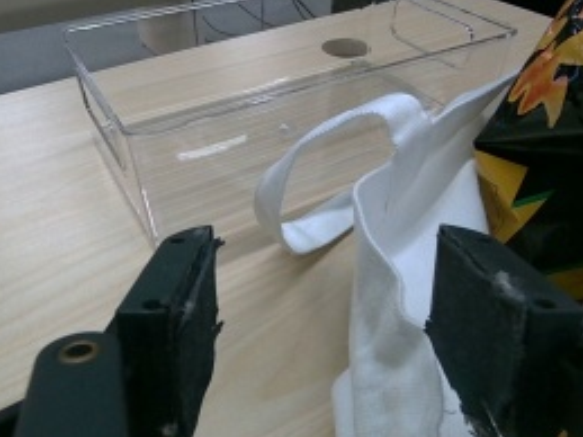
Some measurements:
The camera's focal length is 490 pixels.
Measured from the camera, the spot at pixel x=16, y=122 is 15 inches away.
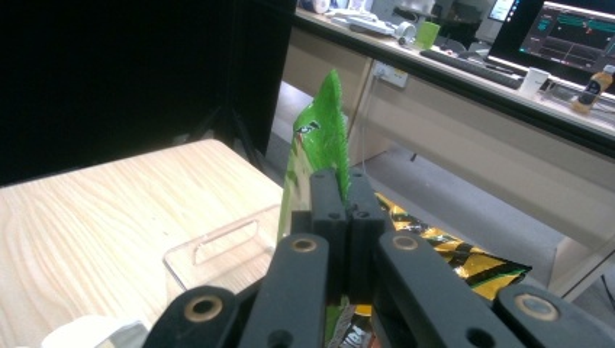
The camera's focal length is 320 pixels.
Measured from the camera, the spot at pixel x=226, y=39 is 52 inches away.
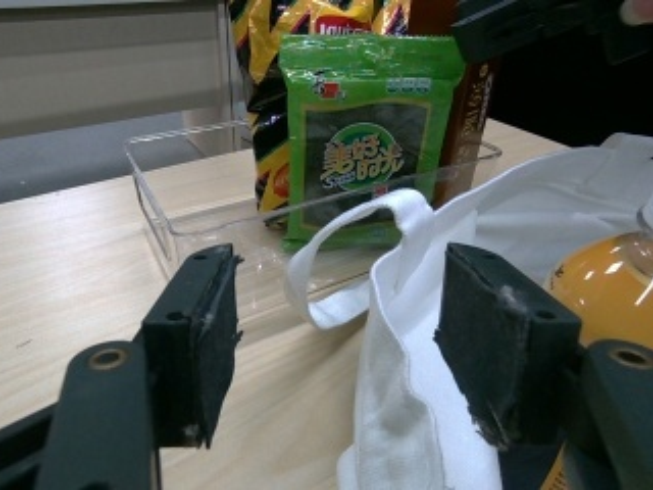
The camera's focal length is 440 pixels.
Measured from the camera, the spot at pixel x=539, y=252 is 12 inches away.
